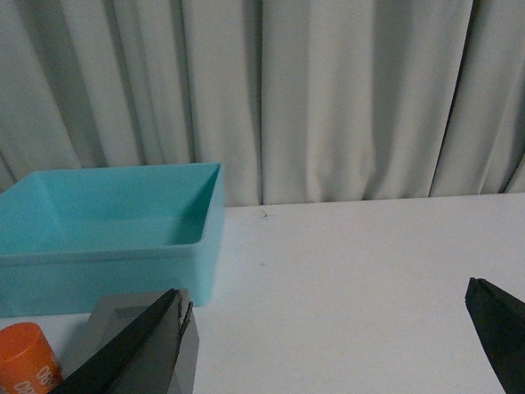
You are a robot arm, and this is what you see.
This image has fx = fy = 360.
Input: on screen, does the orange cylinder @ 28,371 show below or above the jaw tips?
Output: below
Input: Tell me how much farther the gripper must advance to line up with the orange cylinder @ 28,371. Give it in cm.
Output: 12.4
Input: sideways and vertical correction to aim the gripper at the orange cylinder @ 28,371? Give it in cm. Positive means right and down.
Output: (-23.5, +21.0)
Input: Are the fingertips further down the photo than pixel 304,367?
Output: no
